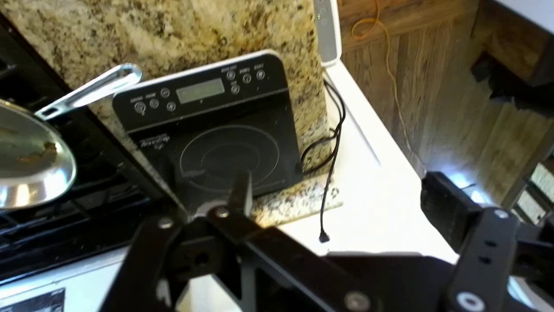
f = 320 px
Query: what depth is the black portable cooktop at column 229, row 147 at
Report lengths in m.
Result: Roughly 0.616 m from the viewpoint.
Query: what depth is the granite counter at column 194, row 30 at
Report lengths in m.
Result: Roughly 0.535 m from the viewpoint.
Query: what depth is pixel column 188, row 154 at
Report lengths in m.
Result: Roughly 0.602 m from the viewpoint.
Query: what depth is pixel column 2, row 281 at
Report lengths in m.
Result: Roughly 0.714 m from the viewpoint.
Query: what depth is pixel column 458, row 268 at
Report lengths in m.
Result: Roughly 0.079 m from the viewpoint.
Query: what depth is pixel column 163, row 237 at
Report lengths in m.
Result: Roughly 0.101 m from the viewpoint.
